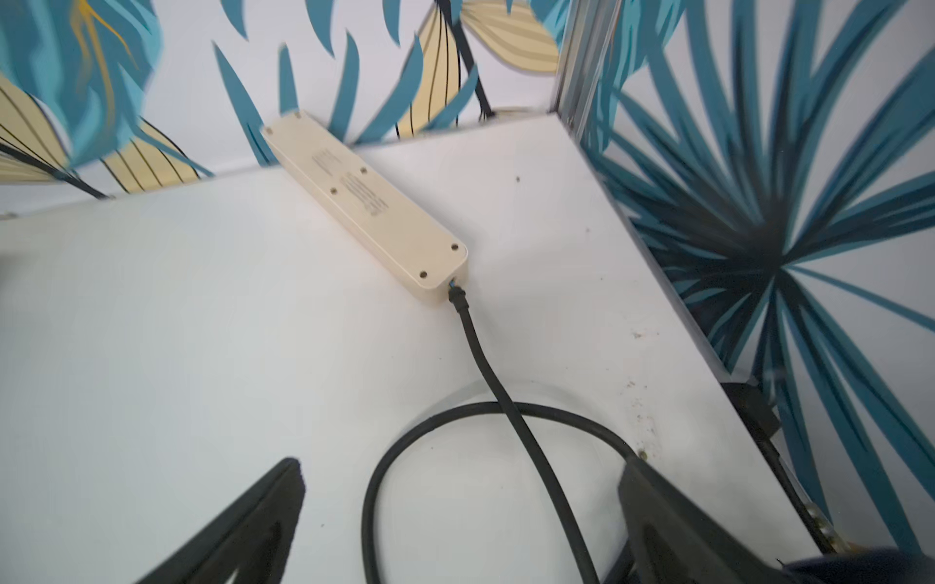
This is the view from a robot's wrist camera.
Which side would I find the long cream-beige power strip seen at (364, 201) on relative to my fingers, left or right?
Left
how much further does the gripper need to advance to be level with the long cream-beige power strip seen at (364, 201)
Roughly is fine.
21 cm
